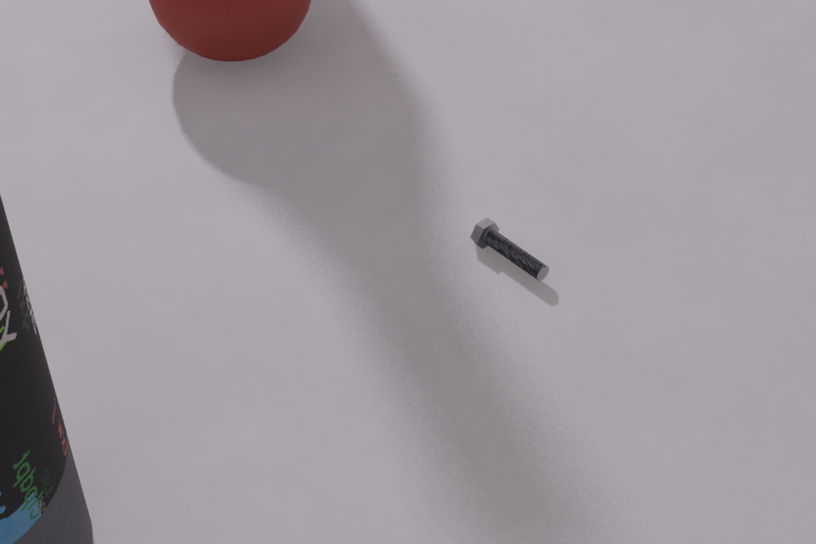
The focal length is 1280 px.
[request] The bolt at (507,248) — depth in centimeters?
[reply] 44.2
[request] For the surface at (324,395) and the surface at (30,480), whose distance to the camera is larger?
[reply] surface at (324,395)
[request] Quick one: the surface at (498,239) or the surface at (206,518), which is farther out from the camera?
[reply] surface at (498,239)
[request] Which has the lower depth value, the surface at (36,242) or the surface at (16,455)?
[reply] surface at (16,455)
